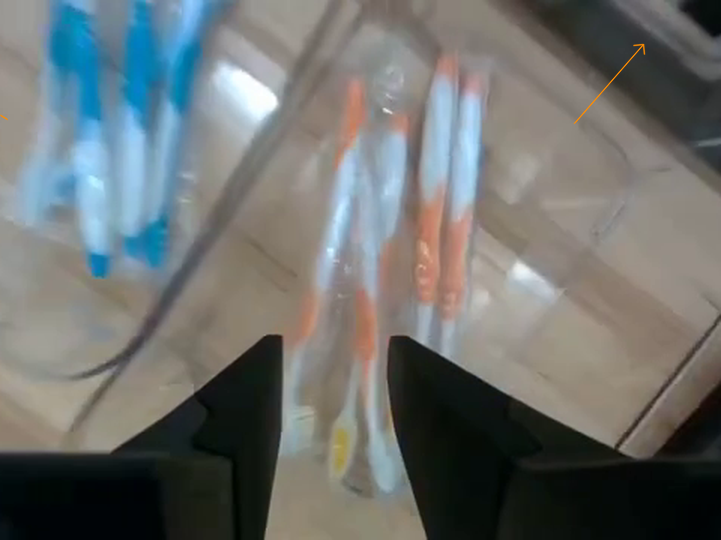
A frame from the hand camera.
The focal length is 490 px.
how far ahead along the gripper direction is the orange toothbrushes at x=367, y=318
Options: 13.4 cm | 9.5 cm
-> 13.4 cm
